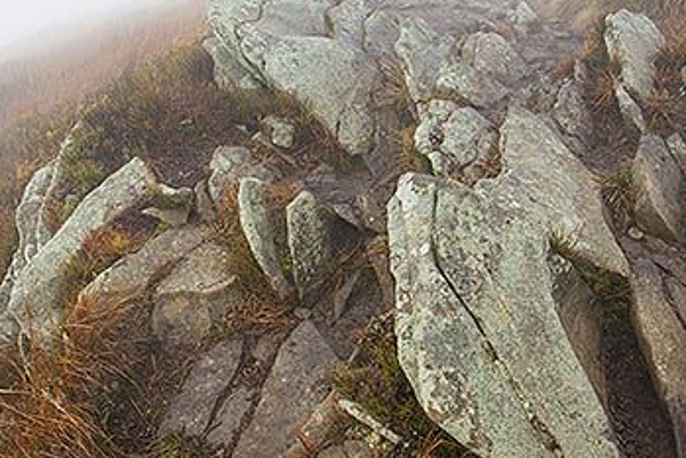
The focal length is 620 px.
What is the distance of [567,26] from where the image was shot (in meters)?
11.7

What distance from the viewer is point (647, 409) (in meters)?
4.48

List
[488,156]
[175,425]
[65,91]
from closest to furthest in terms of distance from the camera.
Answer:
1. [175,425]
2. [488,156]
3. [65,91]

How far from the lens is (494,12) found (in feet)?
41.7

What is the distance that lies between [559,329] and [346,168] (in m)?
3.85

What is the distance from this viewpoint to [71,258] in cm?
665

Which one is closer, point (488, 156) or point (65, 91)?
point (488, 156)

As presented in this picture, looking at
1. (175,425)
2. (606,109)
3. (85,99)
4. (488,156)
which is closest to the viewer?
(175,425)

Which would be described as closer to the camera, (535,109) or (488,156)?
(488,156)

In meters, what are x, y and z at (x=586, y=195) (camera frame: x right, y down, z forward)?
(2.16, -0.29, 5.73)

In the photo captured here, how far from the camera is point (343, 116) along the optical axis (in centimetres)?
808

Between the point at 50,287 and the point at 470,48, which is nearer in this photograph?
the point at 50,287

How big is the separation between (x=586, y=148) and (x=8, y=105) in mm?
18352

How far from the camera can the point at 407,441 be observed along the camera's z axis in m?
4.09

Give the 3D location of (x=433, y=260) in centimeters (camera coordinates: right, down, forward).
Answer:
(63, 23, 445)

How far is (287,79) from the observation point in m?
8.45

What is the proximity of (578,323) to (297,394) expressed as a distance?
7.52 feet

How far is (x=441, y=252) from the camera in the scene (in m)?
4.51

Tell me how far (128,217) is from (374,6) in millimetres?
6775

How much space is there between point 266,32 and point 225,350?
5.24 metres

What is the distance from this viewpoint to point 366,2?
38.1 feet

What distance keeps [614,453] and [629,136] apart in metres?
4.02

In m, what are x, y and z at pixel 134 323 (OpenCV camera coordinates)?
(-2.06, 0.93, 5.90)
